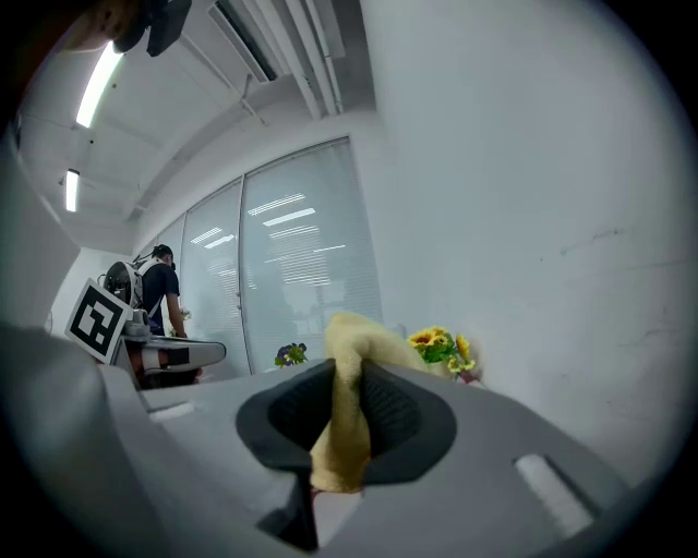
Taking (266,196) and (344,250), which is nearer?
(344,250)

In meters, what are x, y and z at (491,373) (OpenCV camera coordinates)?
(0.348, 0.236, 0.298)

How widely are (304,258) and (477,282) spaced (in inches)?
39.06

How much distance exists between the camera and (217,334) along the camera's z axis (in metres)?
1.19

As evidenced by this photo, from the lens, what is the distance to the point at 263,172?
129.8cm

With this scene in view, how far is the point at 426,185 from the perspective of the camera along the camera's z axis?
0.58m

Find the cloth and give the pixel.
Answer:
(343,436)

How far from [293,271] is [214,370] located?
1272 millimetres

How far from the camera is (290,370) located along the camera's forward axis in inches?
3.23

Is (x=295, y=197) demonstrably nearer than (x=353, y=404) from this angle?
No

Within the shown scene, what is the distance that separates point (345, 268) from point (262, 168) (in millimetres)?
1311

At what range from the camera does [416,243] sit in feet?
2.99

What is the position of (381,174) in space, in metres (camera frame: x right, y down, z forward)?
(0.215, -0.735, 1.046)

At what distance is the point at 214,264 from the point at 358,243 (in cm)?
136.0

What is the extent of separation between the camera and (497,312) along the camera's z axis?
0.948 ft

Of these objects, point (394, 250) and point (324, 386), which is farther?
point (394, 250)

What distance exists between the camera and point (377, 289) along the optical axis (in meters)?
1.00

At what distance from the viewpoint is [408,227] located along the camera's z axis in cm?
97.2
